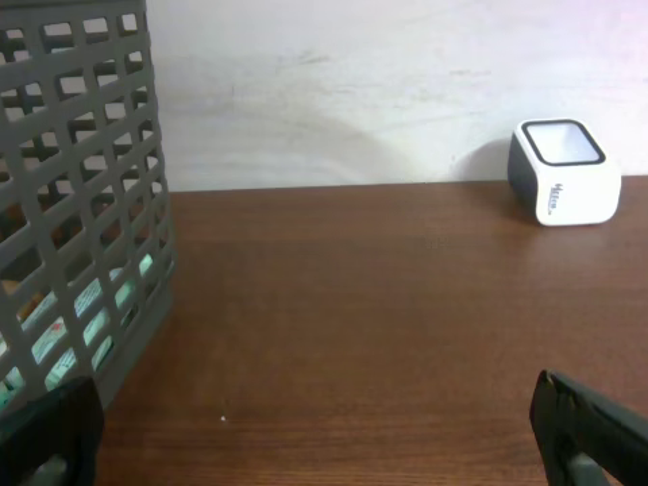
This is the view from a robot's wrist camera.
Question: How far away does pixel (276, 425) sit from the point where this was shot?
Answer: The camera is 28.8 centimetres from pixel (276, 425).

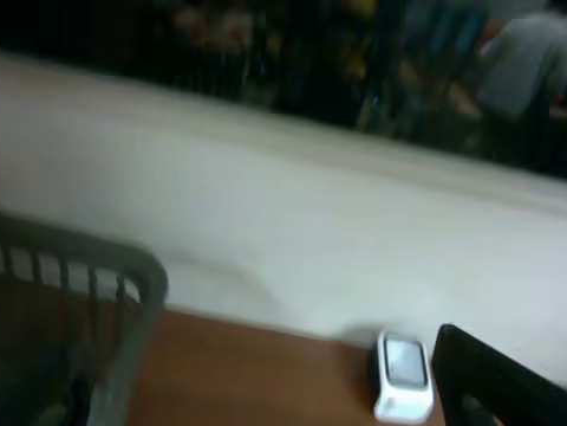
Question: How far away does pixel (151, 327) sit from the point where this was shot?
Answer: The camera is 38.3 centimetres from pixel (151, 327).

